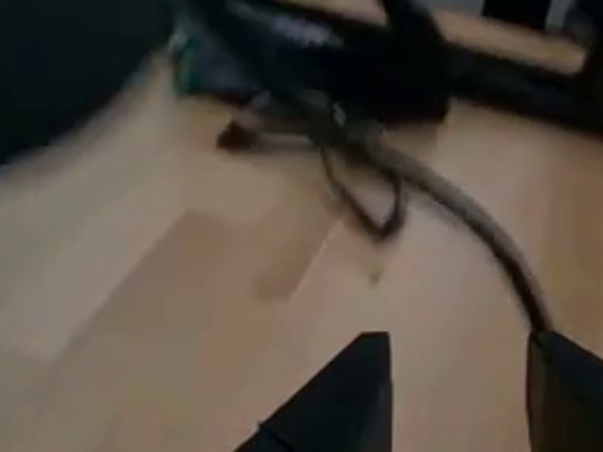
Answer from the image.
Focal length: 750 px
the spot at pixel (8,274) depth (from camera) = 41.6 cm
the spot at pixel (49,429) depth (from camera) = 34.1 cm
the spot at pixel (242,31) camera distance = 58.0 cm
